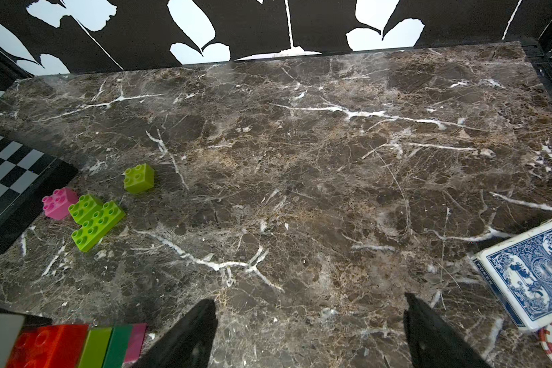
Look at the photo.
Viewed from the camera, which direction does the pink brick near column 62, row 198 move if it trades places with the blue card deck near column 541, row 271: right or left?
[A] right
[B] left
A
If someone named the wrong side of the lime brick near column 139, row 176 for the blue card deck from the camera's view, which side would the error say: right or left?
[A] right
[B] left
B
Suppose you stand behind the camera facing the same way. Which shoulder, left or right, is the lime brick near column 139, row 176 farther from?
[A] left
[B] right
B
